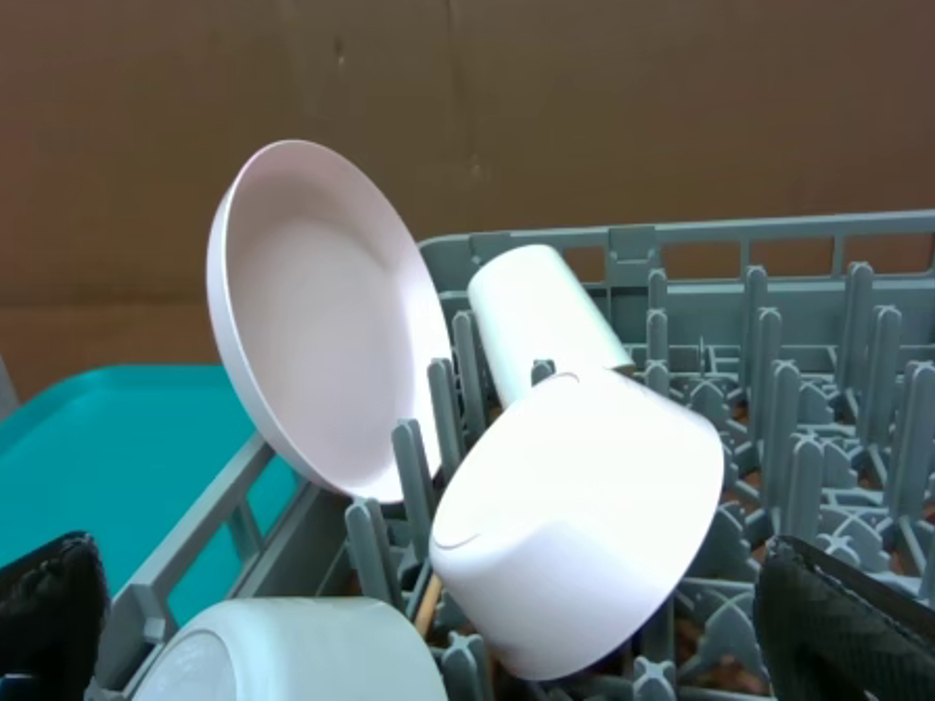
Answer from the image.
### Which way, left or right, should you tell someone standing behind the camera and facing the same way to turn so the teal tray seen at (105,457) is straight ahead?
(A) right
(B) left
B

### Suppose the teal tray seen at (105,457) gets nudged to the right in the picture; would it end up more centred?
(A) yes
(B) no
A

